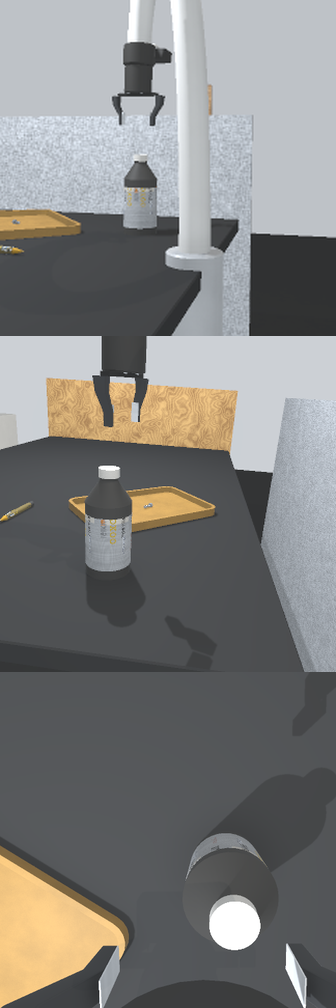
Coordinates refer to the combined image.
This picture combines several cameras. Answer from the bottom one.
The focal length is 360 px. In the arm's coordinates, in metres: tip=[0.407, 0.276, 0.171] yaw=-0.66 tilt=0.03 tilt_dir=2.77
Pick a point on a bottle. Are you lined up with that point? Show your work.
Bottle: pixel (230, 891)
Going straight down, the gripper lands at: (206, 892)
Error right in the picture ≈ 0.015 m
Error up in the picture ≈ 0.003 m
Picture right, in the arm's axes = (cos(yaw), sin(yaw)) = (cos(-0.66), sin(-0.66)) = (0.790, -0.613)
Picture up, in the arm's axes = (-sin(yaw), cos(yaw)) = (0.613, 0.790)
Move = error right × picture right + error up × picture up = 0.015 × (0.790, -0.613) + 0.003 × (0.613, 0.790) = (0.014, -0.007) m
Goal = tip + move = (0.407, 0.276) + (0.014, -0.007) = (0.421, 0.269) m
Length of the move = √(0.014² + (-0.007)²) = 0.016 m
Lined up (within 0.02 m)? 0.016 < 0.02, so yes
